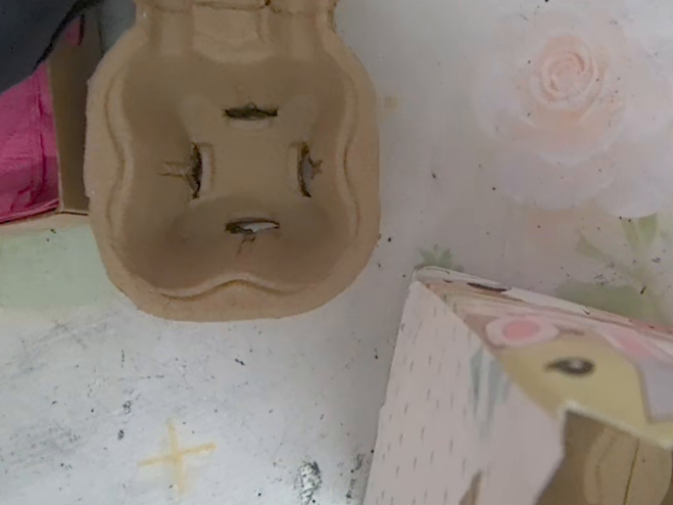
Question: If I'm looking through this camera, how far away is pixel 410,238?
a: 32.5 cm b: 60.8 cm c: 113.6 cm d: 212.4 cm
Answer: a: 32.5 cm

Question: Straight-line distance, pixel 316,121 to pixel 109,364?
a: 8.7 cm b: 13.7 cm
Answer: b: 13.7 cm

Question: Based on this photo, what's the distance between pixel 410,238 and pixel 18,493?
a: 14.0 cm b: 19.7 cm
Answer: b: 19.7 cm

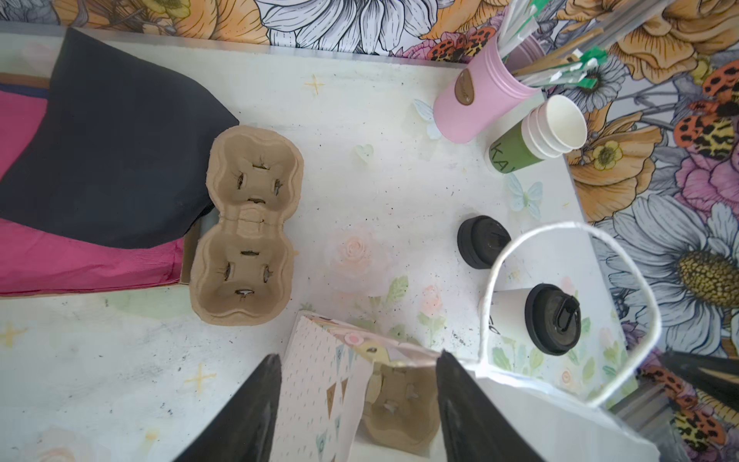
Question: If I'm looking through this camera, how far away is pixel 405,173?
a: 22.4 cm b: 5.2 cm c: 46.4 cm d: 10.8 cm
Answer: c: 46.4 cm

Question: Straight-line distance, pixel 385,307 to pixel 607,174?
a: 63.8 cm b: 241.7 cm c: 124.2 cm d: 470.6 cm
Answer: a: 63.8 cm

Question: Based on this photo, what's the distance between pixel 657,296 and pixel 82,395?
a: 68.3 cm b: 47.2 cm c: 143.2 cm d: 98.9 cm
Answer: d: 98.9 cm

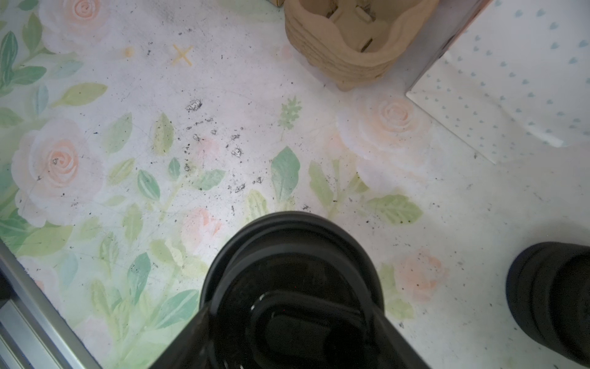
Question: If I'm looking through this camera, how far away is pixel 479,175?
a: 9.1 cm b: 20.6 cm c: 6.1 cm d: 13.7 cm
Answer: b: 20.6 cm

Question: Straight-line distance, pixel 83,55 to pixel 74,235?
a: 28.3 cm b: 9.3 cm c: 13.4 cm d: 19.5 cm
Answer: d: 19.5 cm

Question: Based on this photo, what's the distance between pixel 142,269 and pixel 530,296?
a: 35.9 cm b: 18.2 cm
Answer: a: 35.9 cm

